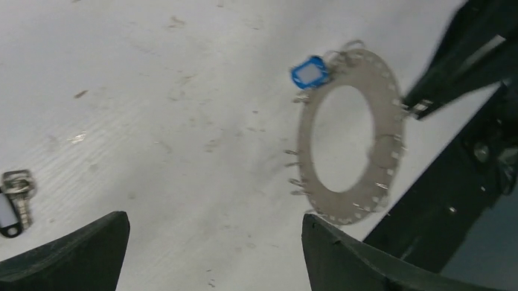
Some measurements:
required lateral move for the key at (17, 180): left
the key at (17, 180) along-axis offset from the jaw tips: 103 mm
